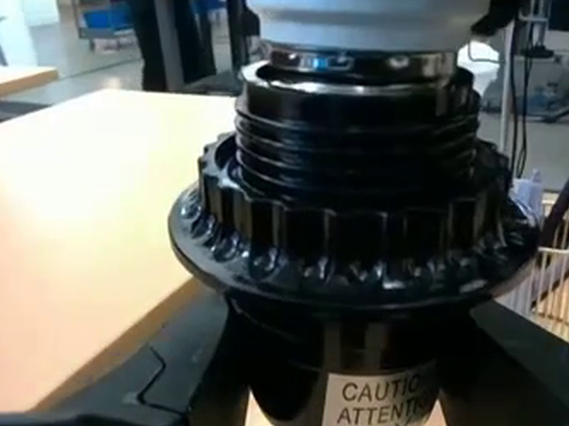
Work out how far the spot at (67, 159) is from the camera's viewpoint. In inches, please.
Estimated at 34.4 in.

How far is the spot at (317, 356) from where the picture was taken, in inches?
About 3.2 in.

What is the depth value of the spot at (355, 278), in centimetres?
The depth is 7.2 cm.

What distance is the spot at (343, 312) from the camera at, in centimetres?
About 7.0 cm.

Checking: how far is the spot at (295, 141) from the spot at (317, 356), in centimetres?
About 3.1 cm.

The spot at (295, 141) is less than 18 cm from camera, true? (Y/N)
Y

